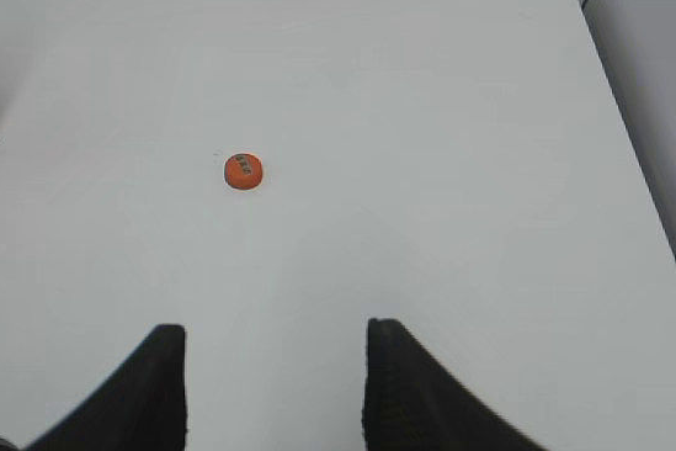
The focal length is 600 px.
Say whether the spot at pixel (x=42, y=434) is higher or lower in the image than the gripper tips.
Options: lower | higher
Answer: lower
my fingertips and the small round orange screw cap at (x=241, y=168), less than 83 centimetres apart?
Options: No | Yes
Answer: Yes
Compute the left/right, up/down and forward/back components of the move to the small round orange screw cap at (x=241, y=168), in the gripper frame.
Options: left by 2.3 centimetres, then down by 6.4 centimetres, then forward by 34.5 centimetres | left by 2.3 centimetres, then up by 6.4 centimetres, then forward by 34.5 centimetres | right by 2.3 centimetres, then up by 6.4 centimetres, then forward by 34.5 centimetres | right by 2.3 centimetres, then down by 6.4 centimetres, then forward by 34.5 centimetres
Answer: left by 2.3 centimetres, then down by 6.4 centimetres, then forward by 34.5 centimetres
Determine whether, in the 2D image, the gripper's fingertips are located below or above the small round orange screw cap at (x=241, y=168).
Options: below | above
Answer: below
